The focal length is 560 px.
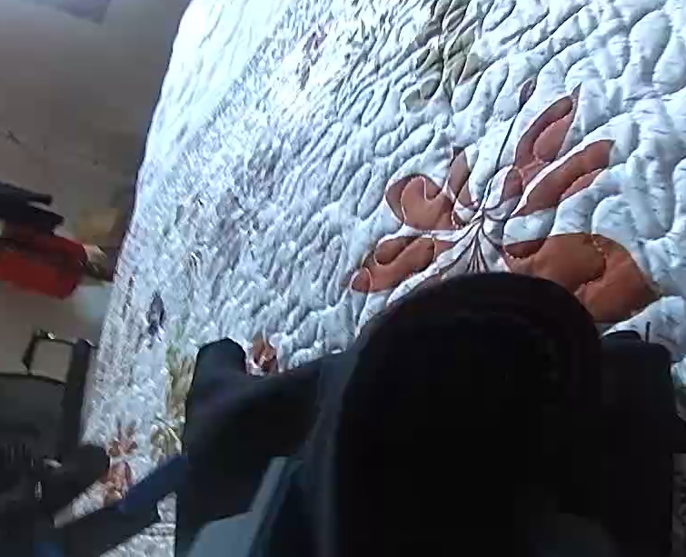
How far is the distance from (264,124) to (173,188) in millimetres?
435

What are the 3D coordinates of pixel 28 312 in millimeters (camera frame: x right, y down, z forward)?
(-1539, 124, 2405)

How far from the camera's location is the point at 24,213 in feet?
7.023

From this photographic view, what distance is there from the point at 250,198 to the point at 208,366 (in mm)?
196

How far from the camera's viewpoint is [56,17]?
7.029 ft

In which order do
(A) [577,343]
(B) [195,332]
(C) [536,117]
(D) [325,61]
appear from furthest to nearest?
1. (B) [195,332]
2. (D) [325,61]
3. (C) [536,117]
4. (A) [577,343]

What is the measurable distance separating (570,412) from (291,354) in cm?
23.2

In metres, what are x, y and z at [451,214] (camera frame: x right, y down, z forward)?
(0.046, -0.028, 0.235)

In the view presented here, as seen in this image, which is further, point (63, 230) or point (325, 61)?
point (63, 230)

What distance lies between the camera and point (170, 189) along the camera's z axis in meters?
0.946

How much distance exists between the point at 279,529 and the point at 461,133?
0.670 feet

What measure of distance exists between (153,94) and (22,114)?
30.49 inches

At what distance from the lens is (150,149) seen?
1.307 meters

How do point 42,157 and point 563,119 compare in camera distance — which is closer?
point 563,119

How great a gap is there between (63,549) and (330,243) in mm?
255

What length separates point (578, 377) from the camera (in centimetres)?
12.0

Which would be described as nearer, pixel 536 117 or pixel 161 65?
pixel 536 117

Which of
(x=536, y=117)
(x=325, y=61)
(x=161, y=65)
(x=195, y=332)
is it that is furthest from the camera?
(x=161, y=65)

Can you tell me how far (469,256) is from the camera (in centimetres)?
21.7

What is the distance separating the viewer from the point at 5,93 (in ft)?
7.961

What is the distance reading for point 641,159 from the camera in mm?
154

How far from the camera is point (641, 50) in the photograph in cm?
16.3

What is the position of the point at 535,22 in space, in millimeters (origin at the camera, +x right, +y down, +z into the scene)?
(83, -118, 223)
